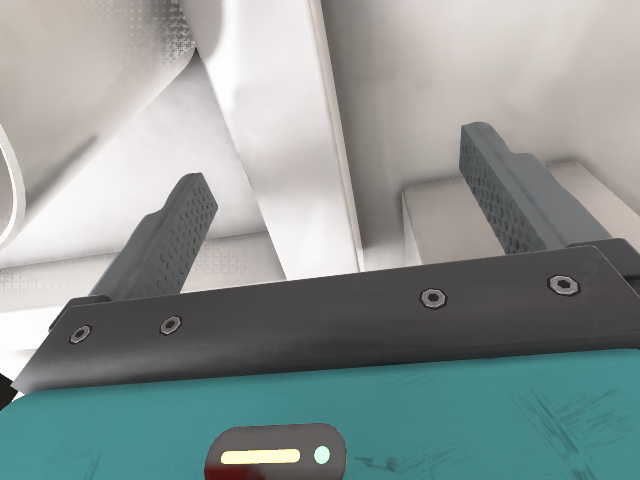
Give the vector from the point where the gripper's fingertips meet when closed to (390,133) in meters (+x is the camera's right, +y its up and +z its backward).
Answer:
(0.036, 0.029, -0.041)

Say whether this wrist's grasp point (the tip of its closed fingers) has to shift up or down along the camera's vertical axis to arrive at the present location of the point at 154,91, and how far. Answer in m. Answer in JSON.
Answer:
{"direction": "up", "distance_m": 0.021}

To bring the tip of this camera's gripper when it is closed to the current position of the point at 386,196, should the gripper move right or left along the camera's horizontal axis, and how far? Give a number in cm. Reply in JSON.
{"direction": "right", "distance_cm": 3.9}

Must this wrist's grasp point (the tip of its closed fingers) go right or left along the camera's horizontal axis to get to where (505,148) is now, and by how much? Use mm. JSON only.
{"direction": "right", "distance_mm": 59}

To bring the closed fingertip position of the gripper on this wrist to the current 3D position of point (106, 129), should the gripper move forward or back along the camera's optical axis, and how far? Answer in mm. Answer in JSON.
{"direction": "back", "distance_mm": 60}

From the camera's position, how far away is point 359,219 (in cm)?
23.0

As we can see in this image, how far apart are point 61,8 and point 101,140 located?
0.03 m

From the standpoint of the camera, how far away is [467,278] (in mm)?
61

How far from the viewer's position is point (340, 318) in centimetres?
6.0

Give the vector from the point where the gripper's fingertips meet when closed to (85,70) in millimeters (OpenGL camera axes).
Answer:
(-55, 6, 75)

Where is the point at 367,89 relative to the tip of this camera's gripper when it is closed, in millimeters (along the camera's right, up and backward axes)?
(21, 47, -26)

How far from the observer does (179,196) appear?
0.14m

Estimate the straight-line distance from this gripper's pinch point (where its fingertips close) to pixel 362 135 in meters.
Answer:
0.06

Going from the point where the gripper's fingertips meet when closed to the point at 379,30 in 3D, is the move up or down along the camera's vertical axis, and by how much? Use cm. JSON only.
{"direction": "up", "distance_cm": 6.7}

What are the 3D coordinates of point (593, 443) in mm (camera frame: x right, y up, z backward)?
(31, -23, -39)

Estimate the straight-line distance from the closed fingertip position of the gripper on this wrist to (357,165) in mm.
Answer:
59

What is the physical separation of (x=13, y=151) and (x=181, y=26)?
0.313 ft

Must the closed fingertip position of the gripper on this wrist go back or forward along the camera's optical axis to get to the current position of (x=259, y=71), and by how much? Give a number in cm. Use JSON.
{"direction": "back", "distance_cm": 3.4}

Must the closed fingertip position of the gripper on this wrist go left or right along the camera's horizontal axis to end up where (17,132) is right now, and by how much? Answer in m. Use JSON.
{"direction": "left", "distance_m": 0.055}

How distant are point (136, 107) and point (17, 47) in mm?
49
